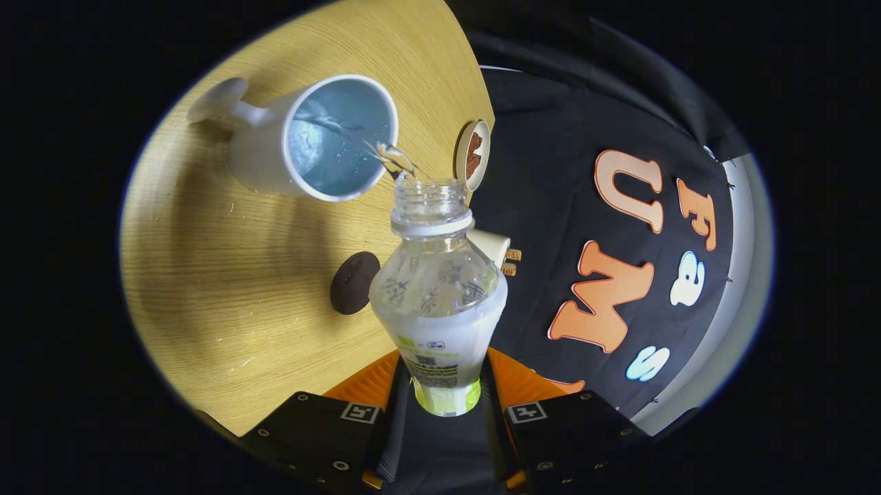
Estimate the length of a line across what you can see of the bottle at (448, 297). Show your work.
Actual size ≈ 5.5 cm
Opposite edges: (373, 279), (501, 311)
Size in pixels = √((501 - 373)² + (311 - 279)²) = 132 px
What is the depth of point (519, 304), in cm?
64.4
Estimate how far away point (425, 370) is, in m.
0.10
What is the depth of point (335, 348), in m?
0.30
